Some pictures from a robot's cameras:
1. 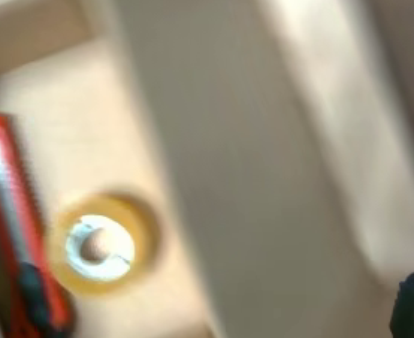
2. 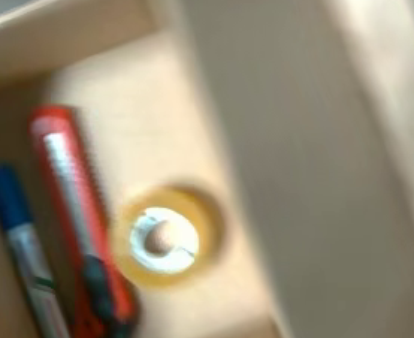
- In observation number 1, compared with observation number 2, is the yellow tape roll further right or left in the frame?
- left
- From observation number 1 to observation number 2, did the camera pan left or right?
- left
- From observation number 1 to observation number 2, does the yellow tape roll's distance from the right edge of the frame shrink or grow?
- shrink
